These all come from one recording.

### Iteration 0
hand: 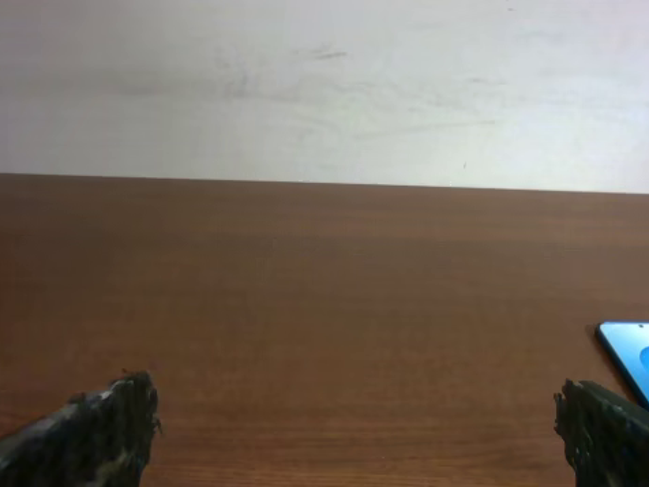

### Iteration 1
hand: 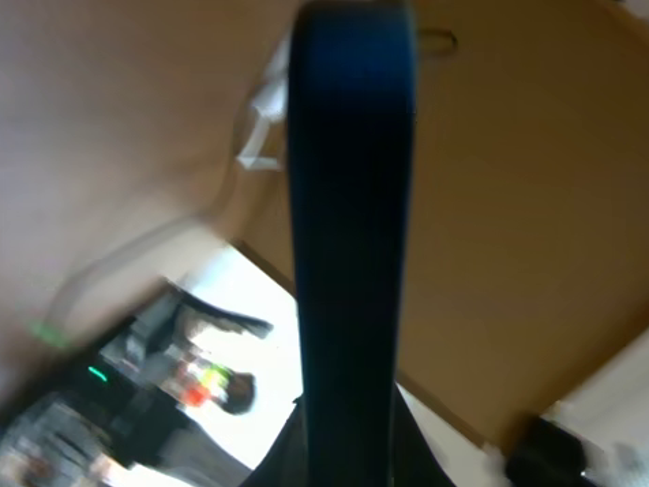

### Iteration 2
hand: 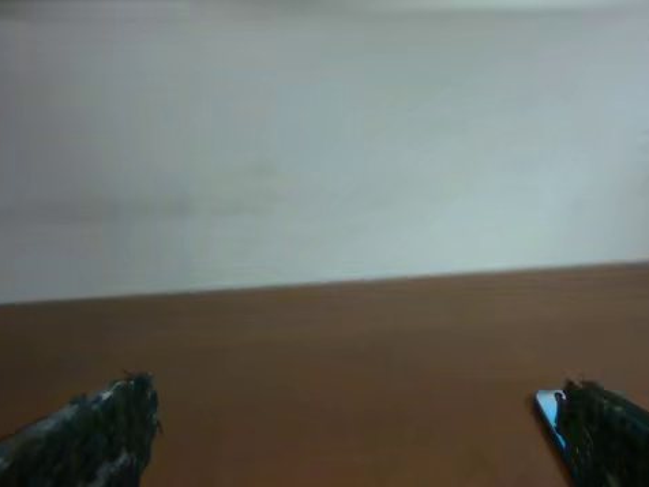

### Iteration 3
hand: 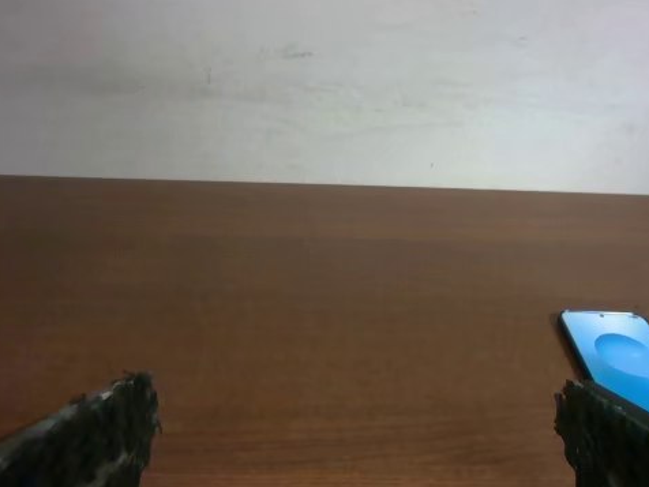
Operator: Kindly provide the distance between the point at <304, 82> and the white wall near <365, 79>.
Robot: 7.6 cm.
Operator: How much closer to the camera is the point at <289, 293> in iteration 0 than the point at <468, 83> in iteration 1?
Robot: 39.7 cm.
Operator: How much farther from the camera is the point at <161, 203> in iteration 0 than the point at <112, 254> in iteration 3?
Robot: 11.1 cm.
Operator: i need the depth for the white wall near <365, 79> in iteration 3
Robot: 55.7 cm.
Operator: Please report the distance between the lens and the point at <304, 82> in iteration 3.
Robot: 56.2 cm.
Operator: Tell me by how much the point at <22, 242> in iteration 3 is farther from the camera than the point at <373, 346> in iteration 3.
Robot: 14.3 cm.
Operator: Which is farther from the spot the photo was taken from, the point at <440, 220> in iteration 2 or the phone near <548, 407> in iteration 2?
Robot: The point at <440, 220> in iteration 2.
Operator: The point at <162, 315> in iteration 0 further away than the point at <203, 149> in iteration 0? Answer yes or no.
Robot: No.
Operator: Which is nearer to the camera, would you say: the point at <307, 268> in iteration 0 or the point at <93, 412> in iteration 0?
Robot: The point at <93, 412> in iteration 0.
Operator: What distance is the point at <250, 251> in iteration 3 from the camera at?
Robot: 47.6 cm.
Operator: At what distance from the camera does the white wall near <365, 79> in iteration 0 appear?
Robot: 55.6 cm.
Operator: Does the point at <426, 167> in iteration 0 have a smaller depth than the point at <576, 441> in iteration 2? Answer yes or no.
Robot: No.
